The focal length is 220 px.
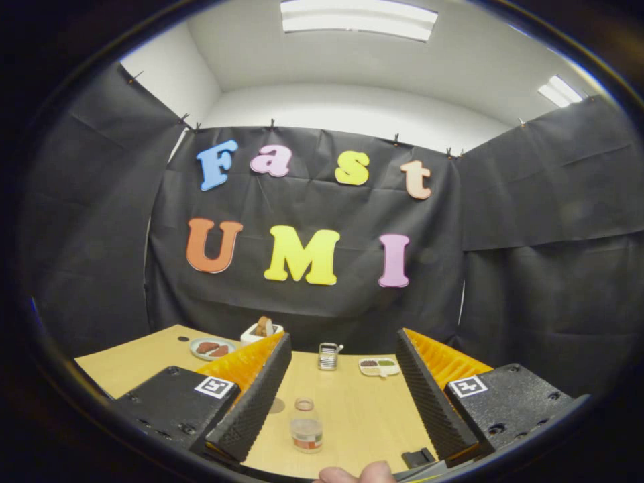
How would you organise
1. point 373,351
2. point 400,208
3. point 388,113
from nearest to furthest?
point 373,351 → point 400,208 → point 388,113

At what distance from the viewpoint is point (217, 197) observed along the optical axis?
113.8 centimetres

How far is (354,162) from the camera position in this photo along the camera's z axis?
3.936ft

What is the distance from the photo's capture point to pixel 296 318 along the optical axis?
95.7cm

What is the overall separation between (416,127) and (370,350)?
174.2cm

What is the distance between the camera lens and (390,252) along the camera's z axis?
3.405 feet

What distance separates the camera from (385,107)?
141.3 cm

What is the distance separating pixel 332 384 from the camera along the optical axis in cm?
57.6

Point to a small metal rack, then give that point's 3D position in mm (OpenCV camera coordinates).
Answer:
(328, 355), at (14, 483, 711)

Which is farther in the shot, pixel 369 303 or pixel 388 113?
pixel 388 113

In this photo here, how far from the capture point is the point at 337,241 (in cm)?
106.2

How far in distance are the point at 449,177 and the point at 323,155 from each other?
79.8 centimetres

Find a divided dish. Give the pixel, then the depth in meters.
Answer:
[379, 366], 0.698 meters

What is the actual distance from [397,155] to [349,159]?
12.32 inches

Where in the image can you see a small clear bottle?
[306,426]

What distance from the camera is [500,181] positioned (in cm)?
82.0

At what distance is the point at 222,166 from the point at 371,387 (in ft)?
4.855

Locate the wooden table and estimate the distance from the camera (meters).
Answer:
(363, 409), 0.424 meters

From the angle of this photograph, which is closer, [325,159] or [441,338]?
[441,338]

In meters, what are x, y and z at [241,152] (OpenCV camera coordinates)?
(-0.515, -0.641, 1.220)

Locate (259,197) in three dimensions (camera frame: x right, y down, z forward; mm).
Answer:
(-335, -270, 1128)
